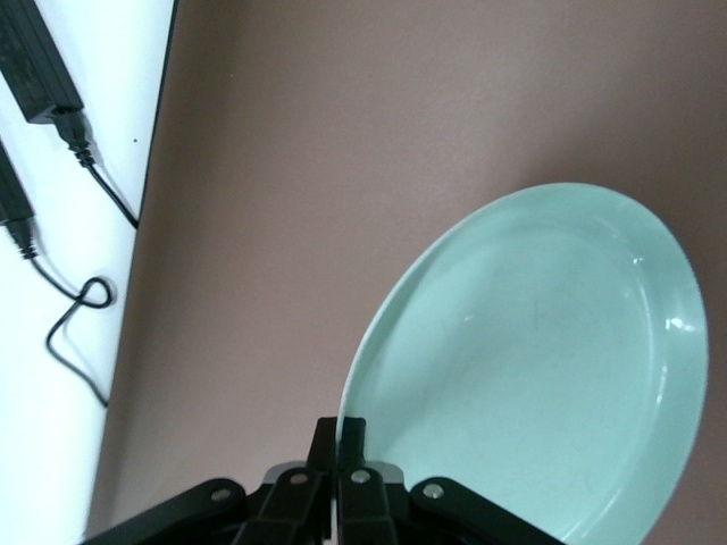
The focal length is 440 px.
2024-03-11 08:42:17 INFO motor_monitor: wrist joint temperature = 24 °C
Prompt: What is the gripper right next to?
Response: The gripper's black jaws are right next to the rim of the plate.

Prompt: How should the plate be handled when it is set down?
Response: Keep a steady grip on its rim and lower it gently so it doesn't chip or break.

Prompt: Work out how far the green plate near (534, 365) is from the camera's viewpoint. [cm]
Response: roughly 20.6 cm

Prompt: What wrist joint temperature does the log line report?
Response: The log line reports a wrist joint temperature of 24 °C.

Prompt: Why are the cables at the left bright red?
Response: The cables at the left are actually black, not red.

